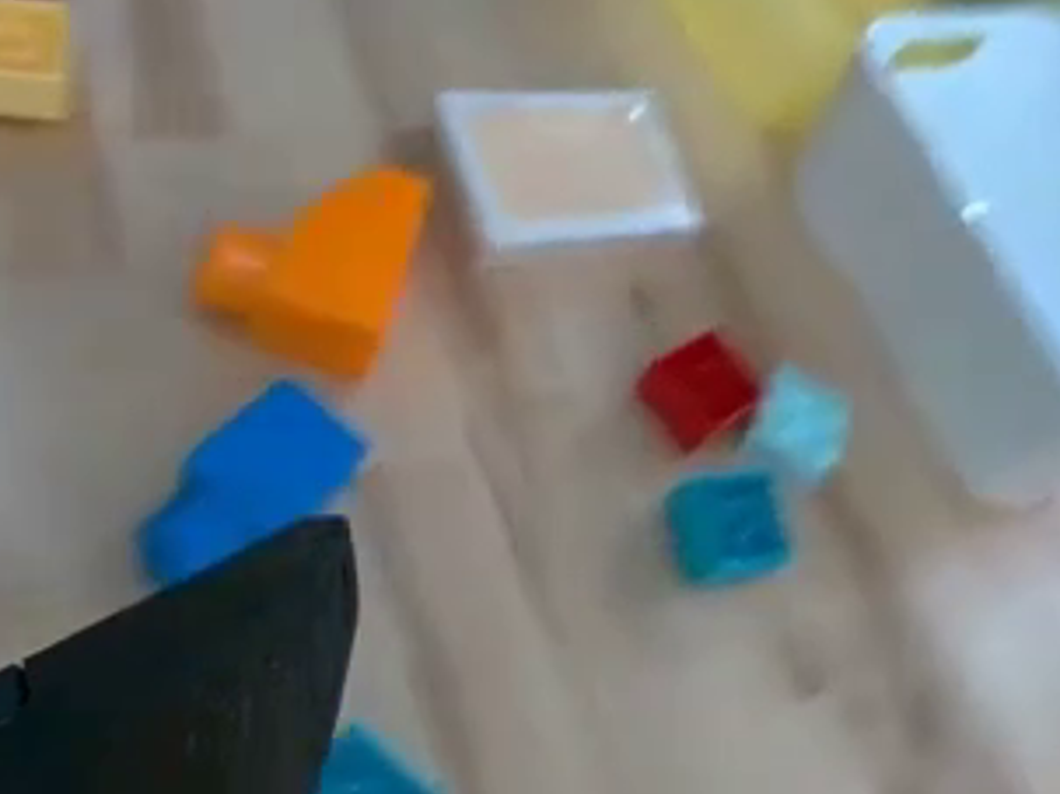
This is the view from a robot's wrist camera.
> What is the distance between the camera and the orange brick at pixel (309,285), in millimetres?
336
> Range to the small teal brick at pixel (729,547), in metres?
0.371
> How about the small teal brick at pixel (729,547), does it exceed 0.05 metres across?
No.
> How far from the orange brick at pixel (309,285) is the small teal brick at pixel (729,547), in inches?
6.1
